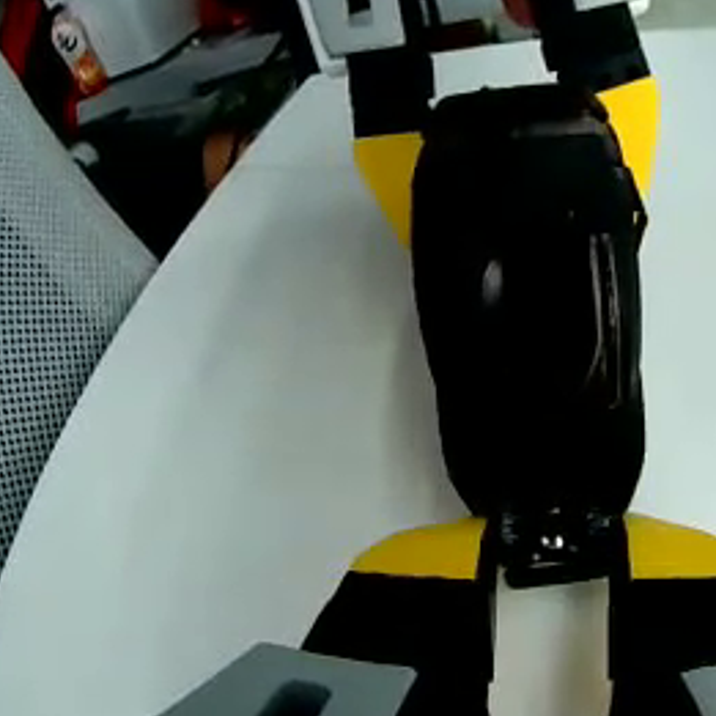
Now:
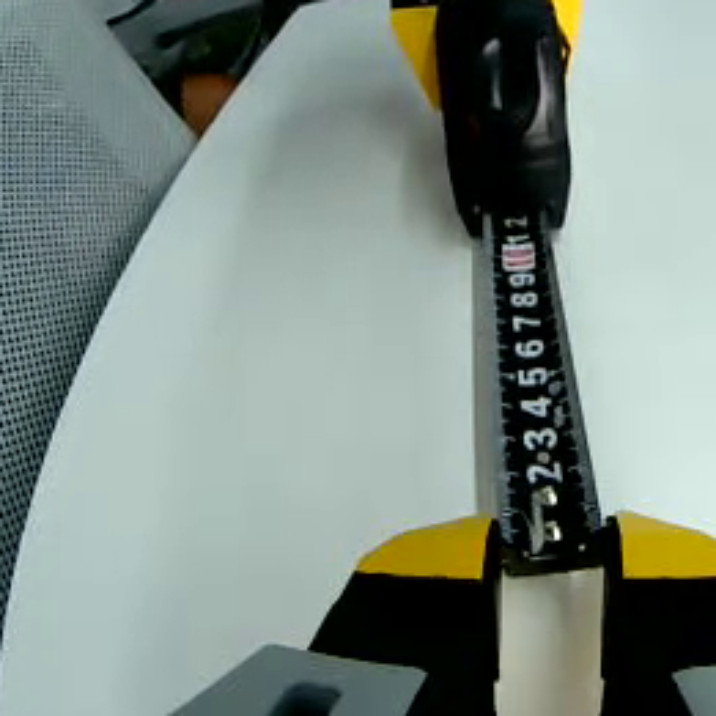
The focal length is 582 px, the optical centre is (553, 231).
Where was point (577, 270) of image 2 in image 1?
hidden
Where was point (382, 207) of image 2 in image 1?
[363, 420]
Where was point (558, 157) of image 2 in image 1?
[622, 424]
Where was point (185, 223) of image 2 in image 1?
[122, 397]
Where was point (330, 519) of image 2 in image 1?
out of view
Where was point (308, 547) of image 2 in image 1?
out of view
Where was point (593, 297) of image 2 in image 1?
hidden
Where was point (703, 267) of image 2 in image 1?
out of view
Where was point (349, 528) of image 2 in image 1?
out of view
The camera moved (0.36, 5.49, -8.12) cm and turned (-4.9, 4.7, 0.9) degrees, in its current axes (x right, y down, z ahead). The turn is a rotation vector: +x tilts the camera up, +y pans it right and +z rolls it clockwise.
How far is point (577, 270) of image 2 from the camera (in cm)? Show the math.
Same point in image 1: hidden, so can't triangulate
Depth by eye ≈ 21.1 cm
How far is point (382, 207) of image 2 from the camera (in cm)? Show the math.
Same point in image 1: (363, 420)
Lens distortion: too large to triangulate
Depth by eye ≈ 24.3 cm
